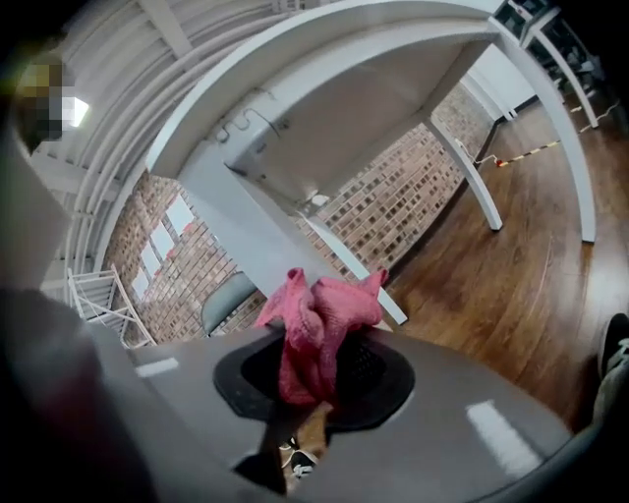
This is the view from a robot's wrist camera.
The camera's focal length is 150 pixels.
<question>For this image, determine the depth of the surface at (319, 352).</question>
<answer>79 millimeters</answer>
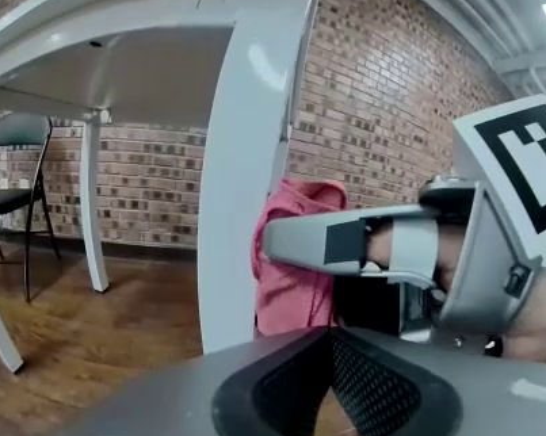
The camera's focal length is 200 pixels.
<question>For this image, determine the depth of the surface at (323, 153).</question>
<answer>1196 millimeters</answer>
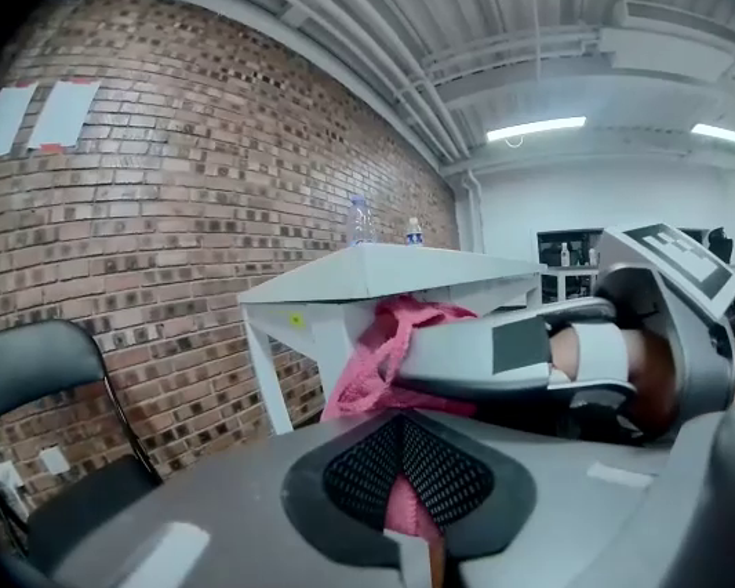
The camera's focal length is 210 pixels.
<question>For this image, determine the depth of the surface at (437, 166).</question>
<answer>2872 millimeters</answer>
